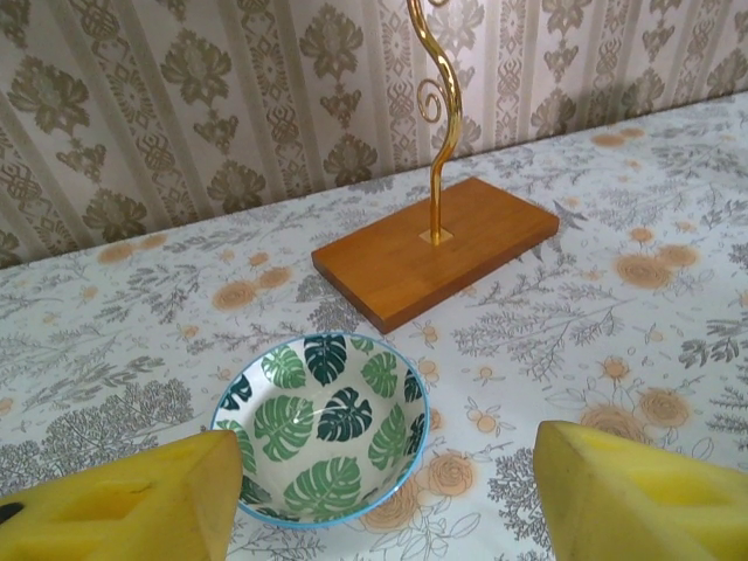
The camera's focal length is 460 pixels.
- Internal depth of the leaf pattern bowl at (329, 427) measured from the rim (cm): 5
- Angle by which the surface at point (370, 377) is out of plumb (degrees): 22
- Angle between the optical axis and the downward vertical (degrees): 50
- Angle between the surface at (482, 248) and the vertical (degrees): 88
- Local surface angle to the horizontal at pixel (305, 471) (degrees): 4
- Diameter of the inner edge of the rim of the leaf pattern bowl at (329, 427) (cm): 11
